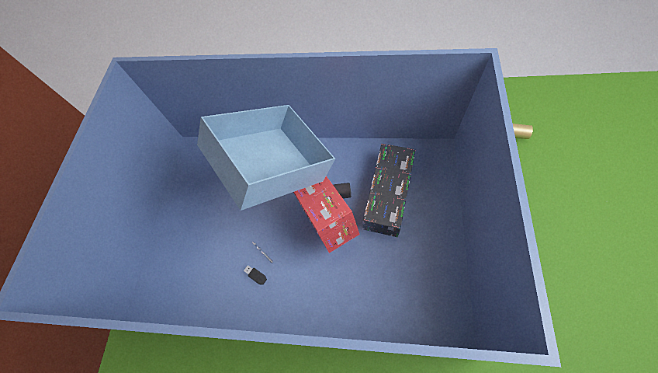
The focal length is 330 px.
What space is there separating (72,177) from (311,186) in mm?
339

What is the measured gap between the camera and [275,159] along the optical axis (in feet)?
1.672

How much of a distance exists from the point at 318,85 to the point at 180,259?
0.403 m

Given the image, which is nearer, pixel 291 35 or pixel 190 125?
pixel 190 125

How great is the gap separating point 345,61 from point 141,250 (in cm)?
49.5

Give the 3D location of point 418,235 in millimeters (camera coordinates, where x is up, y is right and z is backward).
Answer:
(-86, 159, -582)

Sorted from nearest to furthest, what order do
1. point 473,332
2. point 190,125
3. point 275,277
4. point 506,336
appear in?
point 506,336 → point 473,332 → point 275,277 → point 190,125

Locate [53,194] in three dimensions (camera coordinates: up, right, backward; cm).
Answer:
(-1.1, -36.5, -43.4)

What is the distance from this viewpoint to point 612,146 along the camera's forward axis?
0.622 metres

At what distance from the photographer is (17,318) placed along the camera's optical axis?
0.365 m

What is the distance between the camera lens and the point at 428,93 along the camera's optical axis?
54.8 centimetres

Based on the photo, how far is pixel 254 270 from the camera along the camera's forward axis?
0.576m

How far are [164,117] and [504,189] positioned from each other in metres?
0.624

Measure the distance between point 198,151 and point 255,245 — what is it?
0.259m

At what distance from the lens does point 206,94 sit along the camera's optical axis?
592 mm

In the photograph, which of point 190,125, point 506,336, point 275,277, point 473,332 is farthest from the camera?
point 190,125

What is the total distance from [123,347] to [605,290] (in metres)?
0.791

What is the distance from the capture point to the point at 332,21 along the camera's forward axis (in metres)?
1.925

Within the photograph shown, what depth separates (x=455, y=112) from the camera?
586mm

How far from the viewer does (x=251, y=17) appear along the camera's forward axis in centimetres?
201.0

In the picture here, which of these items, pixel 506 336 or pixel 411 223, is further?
pixel 411 223

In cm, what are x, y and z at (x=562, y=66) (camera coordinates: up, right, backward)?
(59.4, 115.5, -162.2)

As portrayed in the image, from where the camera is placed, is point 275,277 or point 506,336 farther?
point 275,277
